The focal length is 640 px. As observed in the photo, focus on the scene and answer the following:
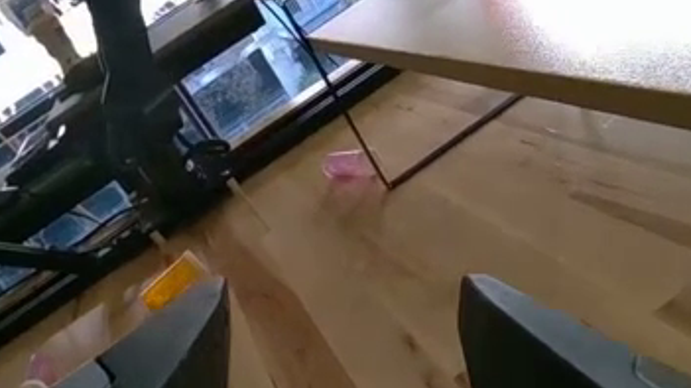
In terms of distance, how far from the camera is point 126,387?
6.5cm

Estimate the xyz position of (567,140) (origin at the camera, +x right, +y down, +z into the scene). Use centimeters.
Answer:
(15.8, -3.8, 47.1)

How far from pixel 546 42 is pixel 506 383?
0.19 metres

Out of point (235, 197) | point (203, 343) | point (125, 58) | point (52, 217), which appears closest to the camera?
point (203, 343)

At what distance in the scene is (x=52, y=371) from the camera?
1.904 feet

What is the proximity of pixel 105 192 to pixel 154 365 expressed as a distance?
110.6 cm

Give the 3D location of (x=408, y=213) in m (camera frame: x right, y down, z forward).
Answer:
(0.047, 0.015, 0.500)

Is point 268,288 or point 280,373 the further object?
point 268,288

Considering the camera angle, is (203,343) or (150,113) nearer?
(203,343)

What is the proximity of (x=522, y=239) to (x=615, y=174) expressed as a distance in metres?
0.07

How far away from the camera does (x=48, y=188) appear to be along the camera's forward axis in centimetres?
104.6

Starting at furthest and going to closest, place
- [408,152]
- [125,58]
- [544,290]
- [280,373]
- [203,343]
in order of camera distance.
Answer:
1. [125,58]
2. [408,152]
3. [280,373]
4. [544,290]
5. [203,343]

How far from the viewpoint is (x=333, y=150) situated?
2.272 ft

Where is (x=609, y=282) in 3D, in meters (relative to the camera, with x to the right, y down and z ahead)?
(0.136, 0.046, 0.344)

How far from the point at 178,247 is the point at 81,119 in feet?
1.59

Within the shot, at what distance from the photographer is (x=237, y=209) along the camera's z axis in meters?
0.69

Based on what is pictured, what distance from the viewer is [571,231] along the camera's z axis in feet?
1.27

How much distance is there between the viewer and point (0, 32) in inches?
116.32

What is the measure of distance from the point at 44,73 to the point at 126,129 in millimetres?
2753

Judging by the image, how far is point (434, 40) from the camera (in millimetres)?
317

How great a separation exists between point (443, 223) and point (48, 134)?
942 millimetres

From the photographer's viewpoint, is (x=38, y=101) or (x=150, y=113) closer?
(x=150, y=113)

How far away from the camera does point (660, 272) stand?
0.33 meters
